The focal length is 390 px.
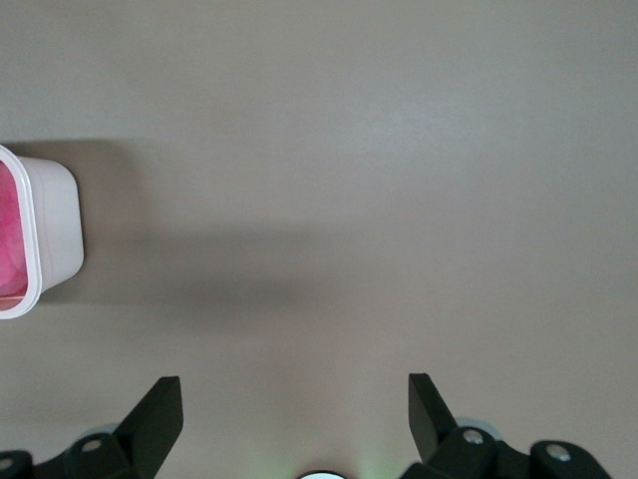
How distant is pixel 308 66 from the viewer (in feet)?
1.875

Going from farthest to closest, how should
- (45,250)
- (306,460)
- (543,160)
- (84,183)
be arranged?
(306,460)
(84,183)
(543,160)
(45,250)

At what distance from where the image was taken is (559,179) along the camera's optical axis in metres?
0.579

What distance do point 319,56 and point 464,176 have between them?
0.923ft

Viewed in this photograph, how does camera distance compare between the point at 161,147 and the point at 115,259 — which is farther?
the point at 115,259

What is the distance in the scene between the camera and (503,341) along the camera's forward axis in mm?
633

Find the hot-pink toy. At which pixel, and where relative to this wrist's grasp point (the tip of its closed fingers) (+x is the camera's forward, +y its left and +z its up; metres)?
(8, 230), offset (0.351, 0.411, 0.075)

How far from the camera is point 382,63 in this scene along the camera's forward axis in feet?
1.852

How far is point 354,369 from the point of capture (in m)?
0.659

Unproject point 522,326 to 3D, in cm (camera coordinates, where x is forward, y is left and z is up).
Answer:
(62.6, -32.9, -14.0)

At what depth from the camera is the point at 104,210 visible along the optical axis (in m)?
0.632

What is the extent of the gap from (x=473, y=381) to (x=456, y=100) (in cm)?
45.7

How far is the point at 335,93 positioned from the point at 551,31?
317 millimetres

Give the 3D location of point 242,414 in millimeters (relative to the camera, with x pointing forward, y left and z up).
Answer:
(688, 141, -311)

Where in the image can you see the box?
[55,230]

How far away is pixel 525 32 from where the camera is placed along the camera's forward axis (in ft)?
1.787

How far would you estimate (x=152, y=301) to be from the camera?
2.157ft

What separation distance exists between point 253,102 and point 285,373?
45.0cm

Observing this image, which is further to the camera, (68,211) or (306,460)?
(306,460)
